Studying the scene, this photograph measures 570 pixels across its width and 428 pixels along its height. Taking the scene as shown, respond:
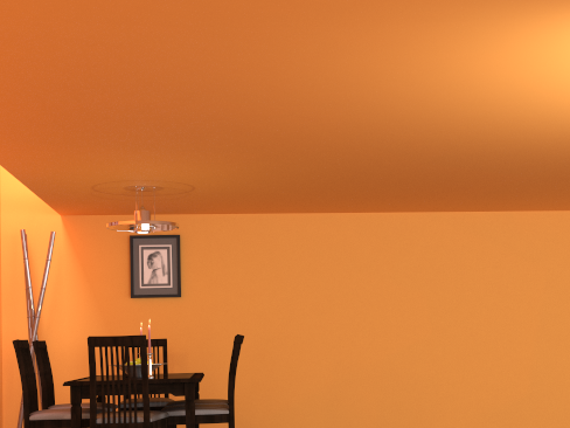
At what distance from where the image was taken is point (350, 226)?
25.4ft

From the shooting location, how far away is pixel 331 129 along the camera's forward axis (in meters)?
4.78

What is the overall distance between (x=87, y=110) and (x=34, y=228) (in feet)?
11.3

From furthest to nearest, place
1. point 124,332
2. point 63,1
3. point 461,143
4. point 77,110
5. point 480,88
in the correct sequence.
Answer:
1. point 124,332
2. point 461,143
3. point 77,110
4. point 480,88
5. point 63,1

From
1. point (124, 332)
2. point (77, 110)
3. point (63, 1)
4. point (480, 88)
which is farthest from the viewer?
point (124, 332)

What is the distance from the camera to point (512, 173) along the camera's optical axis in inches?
240

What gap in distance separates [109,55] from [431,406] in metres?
4.80

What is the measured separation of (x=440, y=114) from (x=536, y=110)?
41 centimetres

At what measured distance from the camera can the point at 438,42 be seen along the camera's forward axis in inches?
136

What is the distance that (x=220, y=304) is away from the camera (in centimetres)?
761

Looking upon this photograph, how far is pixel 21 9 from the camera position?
3094 mm

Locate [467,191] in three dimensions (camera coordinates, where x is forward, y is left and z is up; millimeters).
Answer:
(6768, -1198, 149)

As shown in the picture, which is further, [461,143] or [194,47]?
[461,143]

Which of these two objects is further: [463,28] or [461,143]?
[461,143]

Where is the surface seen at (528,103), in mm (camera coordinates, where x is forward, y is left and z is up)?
(4327, -1017, 460)

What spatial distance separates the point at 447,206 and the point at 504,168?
1583 millimetres

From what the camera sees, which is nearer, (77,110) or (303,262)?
(77,110)

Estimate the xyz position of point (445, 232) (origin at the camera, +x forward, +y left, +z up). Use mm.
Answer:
(7788, -1214, -136)

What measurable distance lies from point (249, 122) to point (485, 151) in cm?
142

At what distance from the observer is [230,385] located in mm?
5545

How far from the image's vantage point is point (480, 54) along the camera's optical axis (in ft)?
11.8

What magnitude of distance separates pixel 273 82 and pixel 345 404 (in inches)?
162

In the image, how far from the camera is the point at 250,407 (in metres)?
7.53
